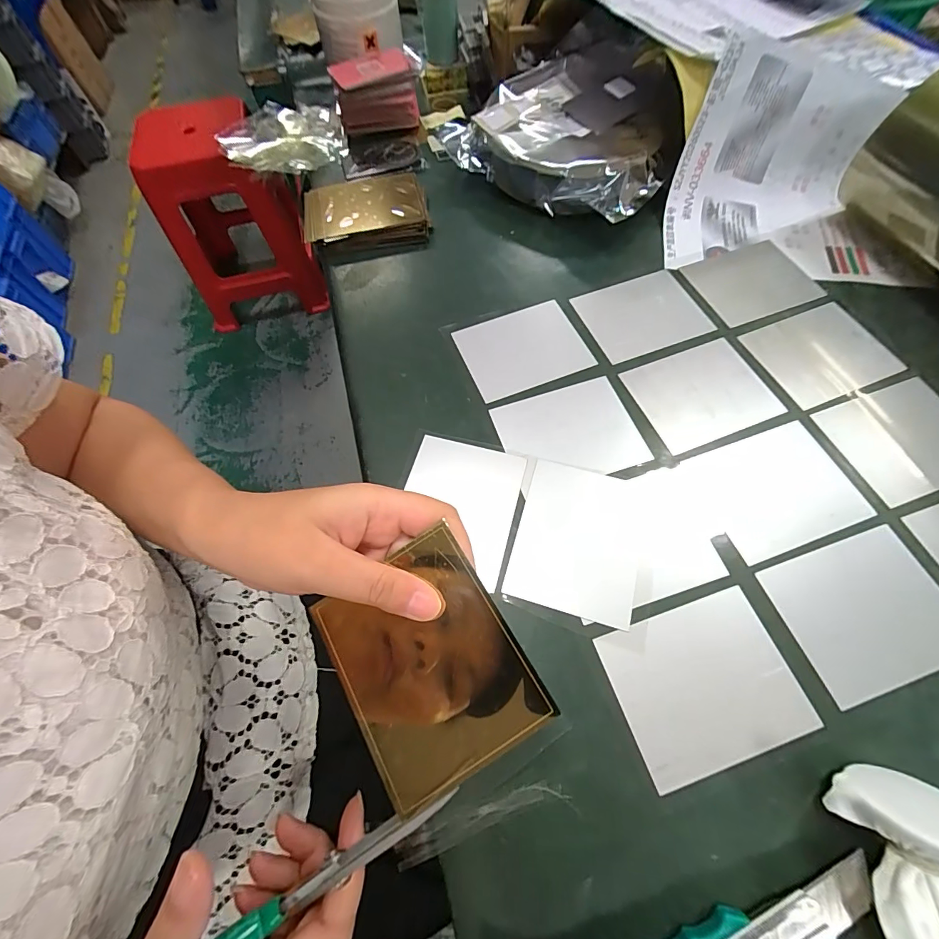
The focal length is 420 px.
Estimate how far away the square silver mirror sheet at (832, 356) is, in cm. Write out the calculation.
Edge pixels: (739, 337), (904, 368)
True size ≈ 13.7 cm
Apparent size = √((904 - 739)² + (368 - 337)²) = 168 px
Distance from the camera = focal length × true size / apparent size = 420 × 13.7 / 168 = 34.2 cm
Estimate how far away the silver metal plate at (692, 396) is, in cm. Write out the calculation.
Edge pixels: (620, 376), (784, 412)
True size ≈ 13.0 cm
Apparent size = √((784 - 620)² + (412 - 376)²) = 168 px
Distance from the camera = focal length × true size / apparent size = 420 × 13.0 / 168 = 32.5 cm
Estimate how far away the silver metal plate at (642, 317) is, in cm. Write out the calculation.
Edge pixels: (570, 301), (715, 328)
True size ≈ 12.8 cm
Apparent size = √((715 - 570)² + (328 - 301)²) = 147 px
Distance from the camera = focal length × true size / apparent size = 420 × 12.8 / 147 = 36.6 cm
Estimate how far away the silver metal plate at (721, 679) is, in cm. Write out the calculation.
Edge pixels: (627, 722), (782, 655)
True size ≈ 9.6 cm
Apparent size = √((782 - 627)² + (722 - 655)²) = 169 px
Distance from the camera = focal length × true size / apparent size = 420 × 9.6 / 169 = 23.9 cm
